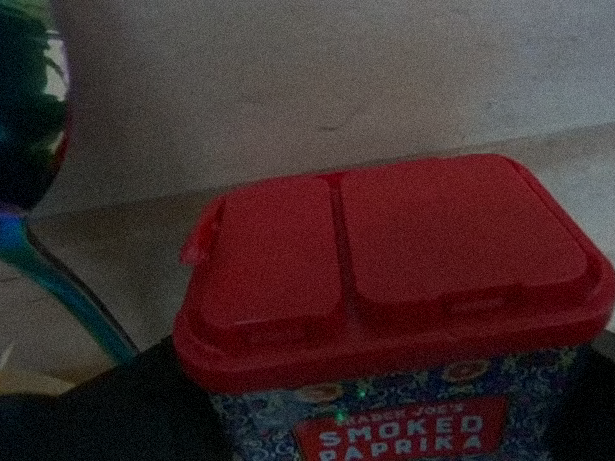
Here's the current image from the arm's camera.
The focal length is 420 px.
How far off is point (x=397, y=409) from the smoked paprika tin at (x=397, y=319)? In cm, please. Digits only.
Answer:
2
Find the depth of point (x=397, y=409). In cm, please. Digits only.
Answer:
7
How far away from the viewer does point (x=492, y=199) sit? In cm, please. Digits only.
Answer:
7
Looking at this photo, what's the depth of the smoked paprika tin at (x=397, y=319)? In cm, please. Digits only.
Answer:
6
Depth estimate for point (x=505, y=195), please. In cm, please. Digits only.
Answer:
7
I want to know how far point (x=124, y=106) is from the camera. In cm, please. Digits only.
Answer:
8
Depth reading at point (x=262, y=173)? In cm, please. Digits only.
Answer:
9
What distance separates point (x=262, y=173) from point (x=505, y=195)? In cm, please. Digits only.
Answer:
5
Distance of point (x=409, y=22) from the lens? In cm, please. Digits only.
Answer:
8
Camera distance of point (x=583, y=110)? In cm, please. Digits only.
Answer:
9
